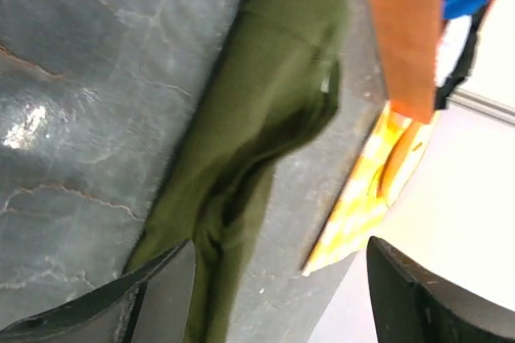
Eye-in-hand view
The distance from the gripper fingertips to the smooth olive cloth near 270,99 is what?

About 69 mm

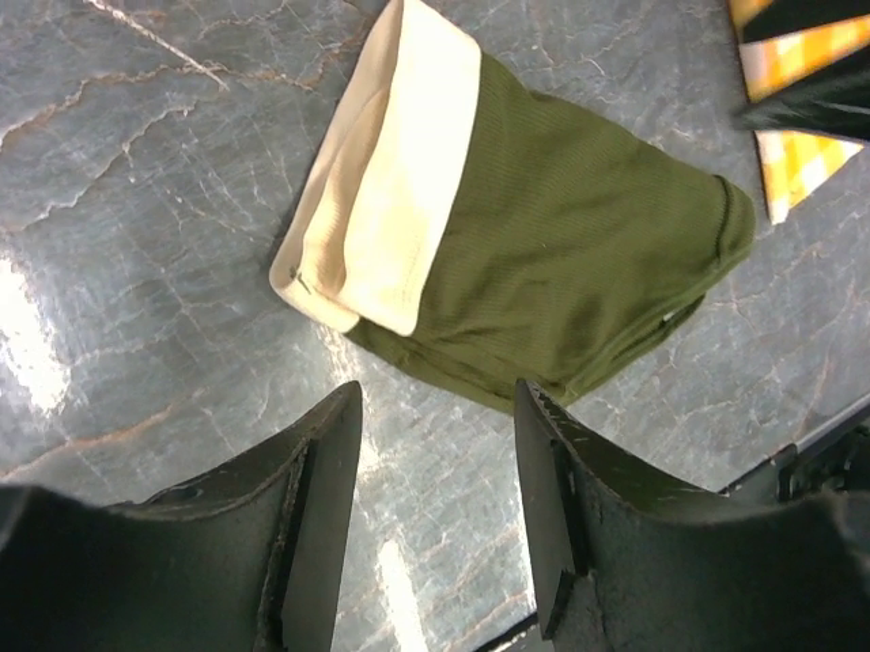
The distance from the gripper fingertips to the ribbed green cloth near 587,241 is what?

About 137 mm

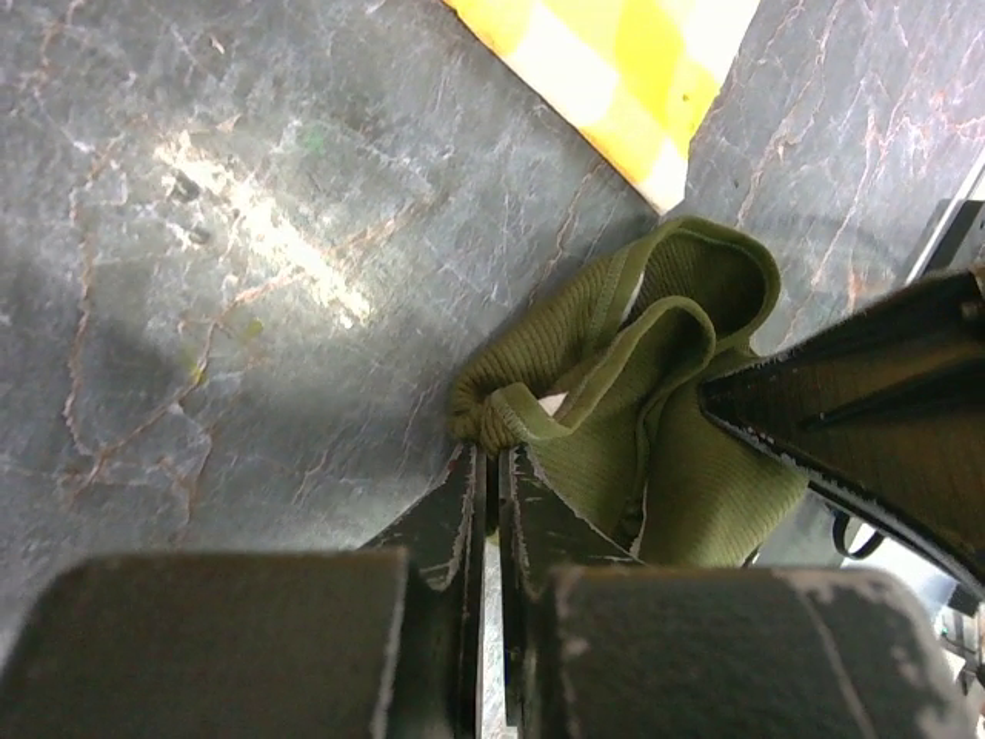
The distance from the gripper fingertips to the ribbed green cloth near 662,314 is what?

About 60 mm

